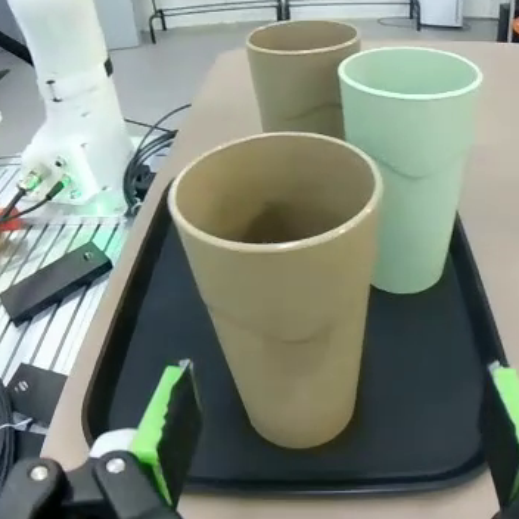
- Looking at this image, is the tan cup at (274, 211) too wide for a gripper whose fingers open to 4cm? (Y/N)
- Y
- For reaching the mint cup at (409, 98), does the tan cup at (274, 211) go up or down in the picture?
- up
- In this wrist photo, which way must the mint cup at (409, 98) be shifted sideways to sit at the horizontal centre?
- left
- In the wrist camera's frame, what's the left/right, up/down and forward/back translation from the tray at (413, 437) to the tan cup at (274, 211)? Round it.
- left: 8cm, up: 13cm, back: 2cm
